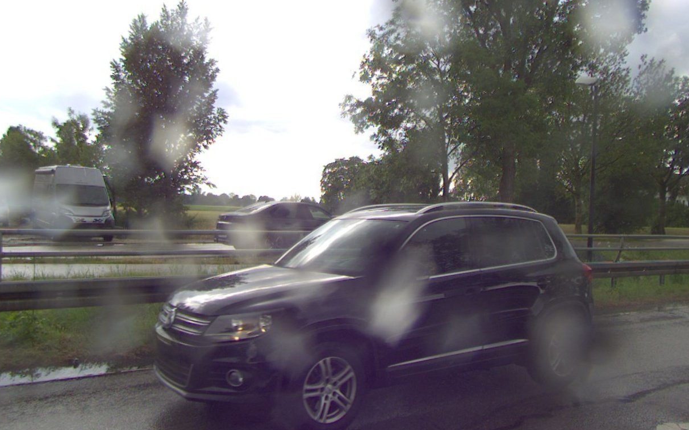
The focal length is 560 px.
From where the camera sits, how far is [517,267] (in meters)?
5.06

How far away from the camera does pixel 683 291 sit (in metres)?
12.6

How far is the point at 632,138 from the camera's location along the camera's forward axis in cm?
4178

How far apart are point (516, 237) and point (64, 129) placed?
51954mm

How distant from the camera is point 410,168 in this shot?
31528 mm

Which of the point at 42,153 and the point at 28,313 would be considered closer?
the point at 28,313

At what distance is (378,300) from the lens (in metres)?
4.33

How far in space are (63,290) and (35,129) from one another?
97.4 ft

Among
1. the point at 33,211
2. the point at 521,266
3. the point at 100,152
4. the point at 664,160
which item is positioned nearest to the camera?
the point at 521,266

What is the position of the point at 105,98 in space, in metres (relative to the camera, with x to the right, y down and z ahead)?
(-14.61, -6.82, 33.29)

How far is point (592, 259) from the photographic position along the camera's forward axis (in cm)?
585

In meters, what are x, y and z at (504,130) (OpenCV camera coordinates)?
(8.71, -4.48, 31.57)

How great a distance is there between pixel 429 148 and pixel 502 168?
10.0 m

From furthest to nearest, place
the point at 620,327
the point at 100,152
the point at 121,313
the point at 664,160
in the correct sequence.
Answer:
the point at 664,160
the point at 100,152
the point at 121,313
the point at 620,327

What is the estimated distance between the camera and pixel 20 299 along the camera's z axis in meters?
5.76

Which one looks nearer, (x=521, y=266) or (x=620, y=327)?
(x=521, y=266)

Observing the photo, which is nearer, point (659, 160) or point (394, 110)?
point (394, 110)

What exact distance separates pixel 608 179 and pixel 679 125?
7302 mm

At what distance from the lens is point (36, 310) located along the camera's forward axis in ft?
23.5

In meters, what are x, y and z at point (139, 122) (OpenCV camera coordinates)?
(-11.54, -5.00, 30.71)

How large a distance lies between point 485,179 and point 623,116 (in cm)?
1081

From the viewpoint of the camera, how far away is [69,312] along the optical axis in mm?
7232

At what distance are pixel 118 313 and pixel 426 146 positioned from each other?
22.8m
